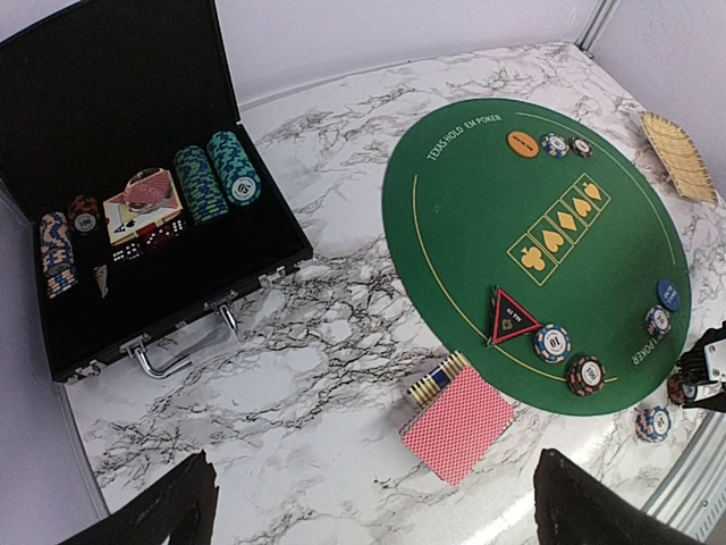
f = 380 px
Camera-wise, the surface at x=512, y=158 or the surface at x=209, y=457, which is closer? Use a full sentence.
Of the surface at x=512, y=158 and the surface at x=209, y=457, the one in front from the camera's view is the surface at x=209, y=457.
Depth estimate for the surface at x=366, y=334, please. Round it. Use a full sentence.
The surface at x=366, y=334 has a depth from the camera of 0.37 m.
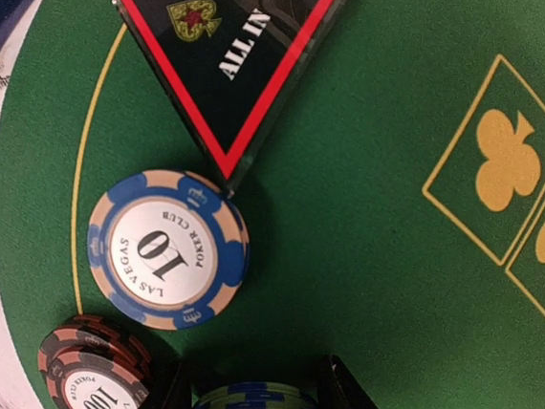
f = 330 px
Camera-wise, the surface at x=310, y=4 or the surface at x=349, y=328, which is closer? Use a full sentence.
Of the surface at x=310, y=4 and the surface at x=349, y=328, the one in front from the camera's view is the surface at x=310, y=4.
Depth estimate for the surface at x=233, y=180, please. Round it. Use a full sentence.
The surface at x=233, y=180 has a depth from the camera of 0.08 m.
